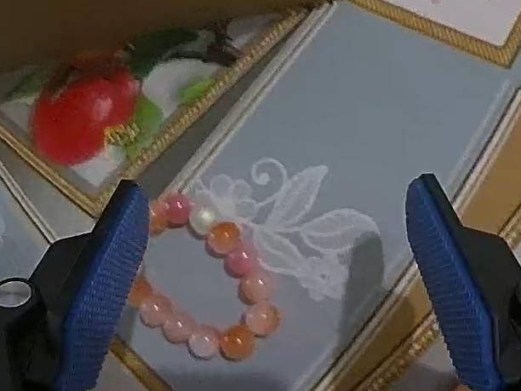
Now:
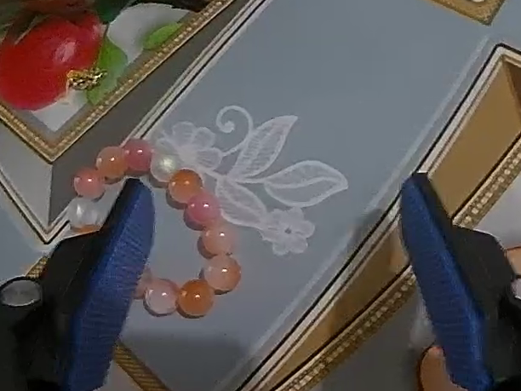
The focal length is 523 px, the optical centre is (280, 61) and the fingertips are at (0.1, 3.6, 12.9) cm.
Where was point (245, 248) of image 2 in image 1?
[283, 294]
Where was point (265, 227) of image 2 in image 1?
[302, 273]
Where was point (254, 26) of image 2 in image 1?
[284, 80]
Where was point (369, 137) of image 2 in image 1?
[395, 179]
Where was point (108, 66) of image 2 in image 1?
[144, 121]
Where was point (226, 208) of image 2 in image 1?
[264, 257]
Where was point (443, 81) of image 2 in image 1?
[468, 126]
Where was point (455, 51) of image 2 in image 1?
[478, 96]
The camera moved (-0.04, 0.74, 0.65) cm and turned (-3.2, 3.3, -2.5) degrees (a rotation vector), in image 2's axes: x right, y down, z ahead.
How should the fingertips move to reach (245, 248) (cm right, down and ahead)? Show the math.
Same point in image 1: (283, 294)
Lens distortion: too large to triangulate
Depth by eye ≈ 13.6 cm
Right of the camera ≈ -1.0 cm
Down from the camera ≈ 5.1 cm
From the fingertips = (right, down, depth) - fingertips = (-1.0, 5.1, 13.6) - (0.1, 3.6, 12.9) = (-1.1, 1.5, 0.7) cm
Would the fingertips close on that exact spot? maybe
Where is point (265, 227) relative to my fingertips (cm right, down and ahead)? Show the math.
Same point in image 1: (302, 273)
Lens distortion: too large to triangulate
Depth by eye ≈ 13.8 cm
Right of the camera = (x - centre x) * depth / focal length = (265 - 280) * 13.8 / 523 = -0.4 cm
Down from the camera = (y - centre y) * depth / focal length = (227 - 61) * 13.8 / 523 = 4.4 cm
From the fingertips = (right, down, depth) - fingertips = (-0.4, 4.4, 13.8) - (0.1, 3.6, 12.9) = (-0.5, 0.8, 0.9) cm
Would the fingertips close on that exact spot? maybe
